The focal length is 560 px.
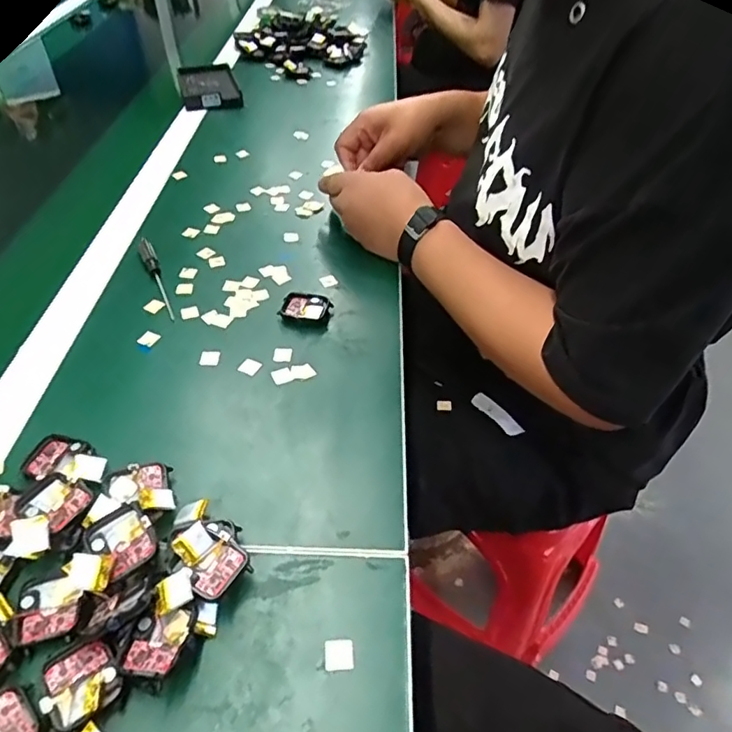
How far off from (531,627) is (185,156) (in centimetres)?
88.3

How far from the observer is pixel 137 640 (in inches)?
12.25

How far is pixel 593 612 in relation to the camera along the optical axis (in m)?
1.056

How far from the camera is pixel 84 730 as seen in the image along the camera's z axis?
280 mm

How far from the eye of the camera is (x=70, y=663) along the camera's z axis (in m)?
0.310

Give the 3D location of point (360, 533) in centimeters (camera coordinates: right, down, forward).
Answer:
(-0.4, 11.3, 37.5)

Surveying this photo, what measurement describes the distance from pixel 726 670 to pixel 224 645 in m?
1.071

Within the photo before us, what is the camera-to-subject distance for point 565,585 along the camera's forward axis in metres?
1.101

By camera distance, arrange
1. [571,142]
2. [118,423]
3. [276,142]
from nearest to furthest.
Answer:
[571,142], [118,423], [276,142]

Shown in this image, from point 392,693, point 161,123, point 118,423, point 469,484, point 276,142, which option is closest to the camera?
point 392,693

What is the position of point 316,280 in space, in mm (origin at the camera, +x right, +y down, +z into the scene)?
(-50, -87, 567)

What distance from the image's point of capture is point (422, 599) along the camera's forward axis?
933mm

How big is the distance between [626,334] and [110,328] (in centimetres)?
43.2

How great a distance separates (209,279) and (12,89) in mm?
1089

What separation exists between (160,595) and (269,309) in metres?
0.280

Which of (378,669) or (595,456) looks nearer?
(378,669)

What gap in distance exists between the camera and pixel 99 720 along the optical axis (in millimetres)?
295

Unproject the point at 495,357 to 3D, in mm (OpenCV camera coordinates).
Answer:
(117, -7, 501)

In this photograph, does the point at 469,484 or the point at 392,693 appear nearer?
the point at 392,693

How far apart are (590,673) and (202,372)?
0.913 metres

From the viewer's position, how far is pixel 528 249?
46.9cm

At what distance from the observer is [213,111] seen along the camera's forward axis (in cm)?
84.6
